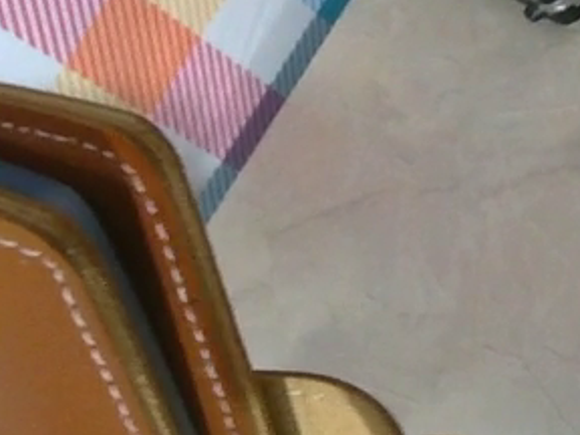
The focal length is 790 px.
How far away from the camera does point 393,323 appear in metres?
0.512

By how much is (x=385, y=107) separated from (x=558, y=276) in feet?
0.759

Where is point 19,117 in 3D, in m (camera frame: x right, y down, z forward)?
(-0.027, -0.010, 0.085)

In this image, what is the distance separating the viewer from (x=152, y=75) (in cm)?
73.7

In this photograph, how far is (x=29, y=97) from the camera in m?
0.084

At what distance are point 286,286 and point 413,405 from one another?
0.168 metres

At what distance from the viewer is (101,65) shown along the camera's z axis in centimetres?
71.2

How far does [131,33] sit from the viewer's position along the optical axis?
0.715m

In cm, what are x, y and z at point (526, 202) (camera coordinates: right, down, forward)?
(14.6, -0.9, 47.3)

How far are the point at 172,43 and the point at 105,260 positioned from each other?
0.680m

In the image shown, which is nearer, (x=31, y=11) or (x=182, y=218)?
(x=182, y=218)

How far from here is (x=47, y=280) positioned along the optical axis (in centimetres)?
8.1

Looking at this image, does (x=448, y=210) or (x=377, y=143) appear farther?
(x=377, y=143)

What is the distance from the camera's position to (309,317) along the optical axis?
576 millimetres

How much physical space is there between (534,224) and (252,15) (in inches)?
15.92

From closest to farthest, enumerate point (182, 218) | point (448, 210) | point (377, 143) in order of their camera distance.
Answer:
point (182, 218) < point (448, 210) < point (377, 143)

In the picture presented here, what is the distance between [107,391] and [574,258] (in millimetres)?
387

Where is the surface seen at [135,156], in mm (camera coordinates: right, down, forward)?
(-14, -6, 77)

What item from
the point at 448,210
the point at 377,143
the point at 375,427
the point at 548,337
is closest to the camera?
the point at 375,427

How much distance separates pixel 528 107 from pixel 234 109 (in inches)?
13.93

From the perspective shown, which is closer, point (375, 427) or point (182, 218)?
point (182, 218)

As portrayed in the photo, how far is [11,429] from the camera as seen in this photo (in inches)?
4.42

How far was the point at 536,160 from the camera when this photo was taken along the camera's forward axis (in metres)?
0.482
